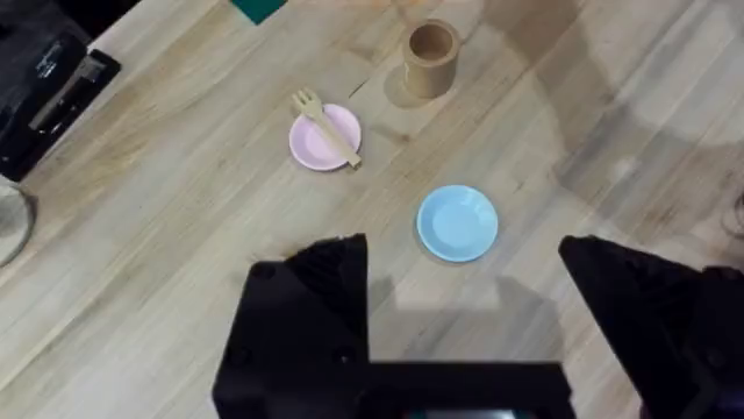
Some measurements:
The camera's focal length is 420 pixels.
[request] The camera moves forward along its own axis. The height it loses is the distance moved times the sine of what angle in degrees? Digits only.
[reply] 72
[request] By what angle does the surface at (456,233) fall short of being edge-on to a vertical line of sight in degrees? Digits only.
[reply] 88
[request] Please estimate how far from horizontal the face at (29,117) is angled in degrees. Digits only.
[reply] 88
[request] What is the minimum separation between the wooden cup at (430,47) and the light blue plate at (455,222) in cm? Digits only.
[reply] 10.4
